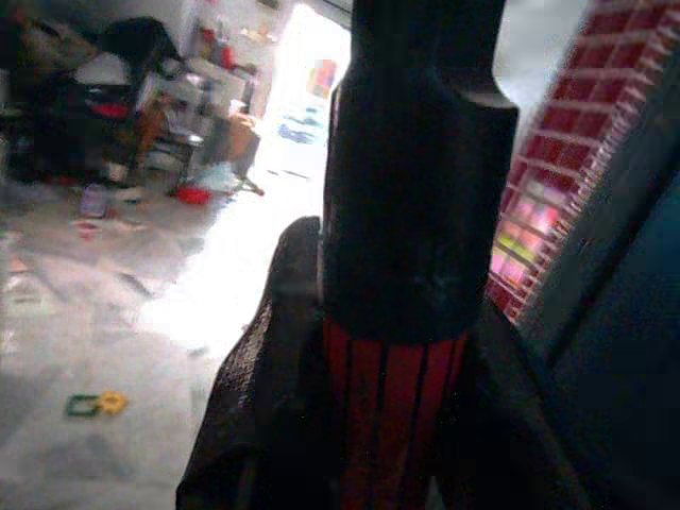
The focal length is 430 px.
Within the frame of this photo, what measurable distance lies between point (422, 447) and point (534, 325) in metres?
0.75

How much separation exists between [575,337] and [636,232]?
0.19 metres

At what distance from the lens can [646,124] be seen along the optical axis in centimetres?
66.0

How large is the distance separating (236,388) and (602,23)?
90.2 cm

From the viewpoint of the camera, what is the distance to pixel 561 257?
0.69 metres

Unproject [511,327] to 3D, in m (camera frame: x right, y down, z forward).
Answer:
(0.028, 0.013, 0.072)

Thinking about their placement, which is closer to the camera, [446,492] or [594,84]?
[446,492]

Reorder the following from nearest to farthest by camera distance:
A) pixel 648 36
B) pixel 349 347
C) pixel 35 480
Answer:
pixel 349 347, pixel 648 36, pixel 35 480

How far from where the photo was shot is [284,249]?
8.5cm

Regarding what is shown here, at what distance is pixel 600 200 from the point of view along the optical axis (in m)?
0.69

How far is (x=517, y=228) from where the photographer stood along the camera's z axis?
0.76m

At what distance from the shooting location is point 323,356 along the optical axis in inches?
2.43

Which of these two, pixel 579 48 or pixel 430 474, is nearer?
pixel 430 474

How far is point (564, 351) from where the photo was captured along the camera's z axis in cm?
74.0

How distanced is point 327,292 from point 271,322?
1.2 cm

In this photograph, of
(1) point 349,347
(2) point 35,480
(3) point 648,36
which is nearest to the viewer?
(1) point 349,347

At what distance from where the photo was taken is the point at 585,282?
0.69 m

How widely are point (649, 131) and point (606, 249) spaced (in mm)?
188

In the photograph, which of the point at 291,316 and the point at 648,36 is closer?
the point at 291,316

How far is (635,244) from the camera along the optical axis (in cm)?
67.9

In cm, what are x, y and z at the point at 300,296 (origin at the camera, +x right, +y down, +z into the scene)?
(-0.7, 0.7, 6.8)

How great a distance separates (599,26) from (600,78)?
0.10 m

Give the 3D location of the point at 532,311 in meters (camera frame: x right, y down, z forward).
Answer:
(0.316, 0.101, 0.728)
